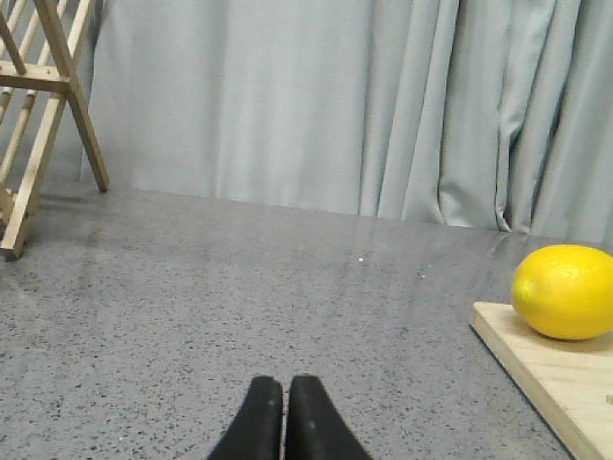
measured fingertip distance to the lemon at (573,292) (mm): 310
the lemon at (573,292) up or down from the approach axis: down
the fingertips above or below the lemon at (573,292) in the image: below
